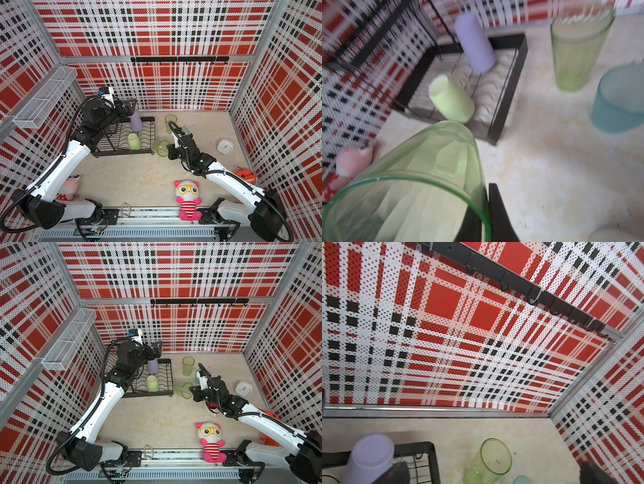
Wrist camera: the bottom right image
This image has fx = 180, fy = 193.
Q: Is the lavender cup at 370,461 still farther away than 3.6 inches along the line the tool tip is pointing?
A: yes
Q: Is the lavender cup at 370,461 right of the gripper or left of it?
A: Left.
